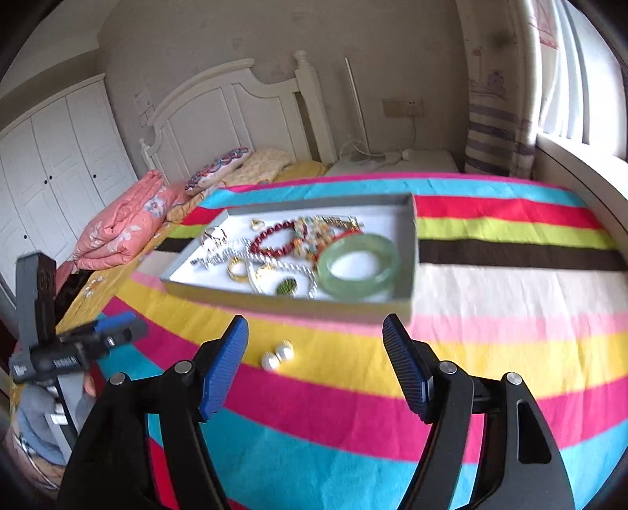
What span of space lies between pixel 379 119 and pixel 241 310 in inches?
39.35

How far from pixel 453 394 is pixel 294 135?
1.183 m

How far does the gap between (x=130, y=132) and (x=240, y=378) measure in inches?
91.44

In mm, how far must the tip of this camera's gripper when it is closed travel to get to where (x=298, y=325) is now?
71

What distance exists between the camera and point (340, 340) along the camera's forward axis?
0.175 meters

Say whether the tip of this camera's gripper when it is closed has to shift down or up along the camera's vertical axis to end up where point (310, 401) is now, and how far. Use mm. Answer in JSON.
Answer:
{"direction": "down", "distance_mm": 59}

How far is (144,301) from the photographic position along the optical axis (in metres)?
0.284

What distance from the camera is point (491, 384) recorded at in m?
0.062

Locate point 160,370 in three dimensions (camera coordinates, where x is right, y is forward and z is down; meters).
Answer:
(-0.154, 0.184, 0.110)

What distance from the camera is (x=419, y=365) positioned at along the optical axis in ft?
0.243

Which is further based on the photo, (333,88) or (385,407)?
(333,88)

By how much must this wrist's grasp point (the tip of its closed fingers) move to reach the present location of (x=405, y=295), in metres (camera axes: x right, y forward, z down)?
(0.068, 0.048, -0.009)

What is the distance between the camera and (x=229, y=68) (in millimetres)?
863

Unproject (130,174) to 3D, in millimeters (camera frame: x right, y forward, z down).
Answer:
(-1751, 1674, -802)

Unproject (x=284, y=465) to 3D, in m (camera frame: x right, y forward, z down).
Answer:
(-0.019, 0.108, 0.127)

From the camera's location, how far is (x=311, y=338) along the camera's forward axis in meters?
0.183

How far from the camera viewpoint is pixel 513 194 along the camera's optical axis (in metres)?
0.262

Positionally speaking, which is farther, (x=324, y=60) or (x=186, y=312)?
(x=324, y=60)

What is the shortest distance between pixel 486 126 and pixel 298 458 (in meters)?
0.825

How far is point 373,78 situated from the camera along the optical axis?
77.8 cm

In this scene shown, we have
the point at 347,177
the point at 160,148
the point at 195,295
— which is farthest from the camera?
the point at 160,148

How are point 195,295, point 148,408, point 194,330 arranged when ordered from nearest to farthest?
point 148,408 → point 194,330 → point 195,295

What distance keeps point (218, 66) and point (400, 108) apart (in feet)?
3.003

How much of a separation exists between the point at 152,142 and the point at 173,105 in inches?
19.59

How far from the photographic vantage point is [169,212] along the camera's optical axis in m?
1.058

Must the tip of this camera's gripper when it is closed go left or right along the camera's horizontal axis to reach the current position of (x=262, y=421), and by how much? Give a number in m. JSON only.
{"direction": "left", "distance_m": 0.037}
